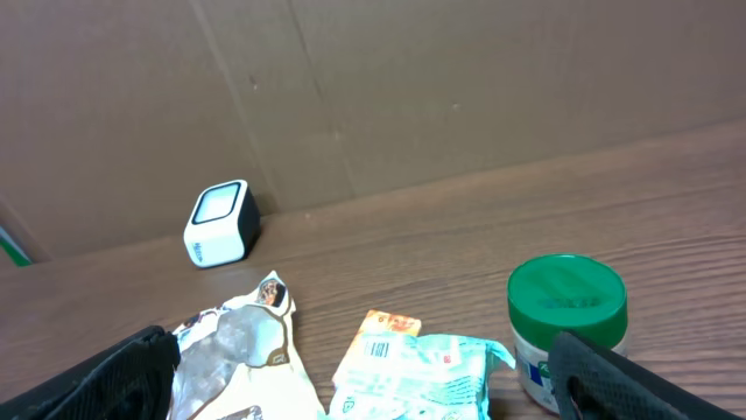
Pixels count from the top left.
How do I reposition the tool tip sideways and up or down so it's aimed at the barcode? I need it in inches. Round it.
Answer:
right by 0 and down by 6
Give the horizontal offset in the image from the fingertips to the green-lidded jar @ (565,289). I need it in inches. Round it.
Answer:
right by 5
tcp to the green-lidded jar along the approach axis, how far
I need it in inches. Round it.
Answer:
5
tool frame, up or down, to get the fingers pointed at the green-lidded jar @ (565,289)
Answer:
down
